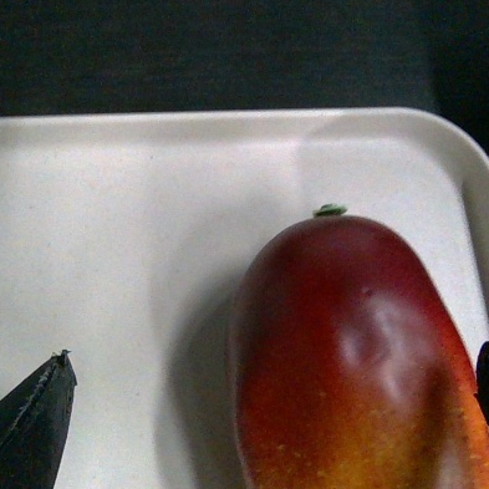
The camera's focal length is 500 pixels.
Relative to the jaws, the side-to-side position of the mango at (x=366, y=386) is 1.9 cm to the right.
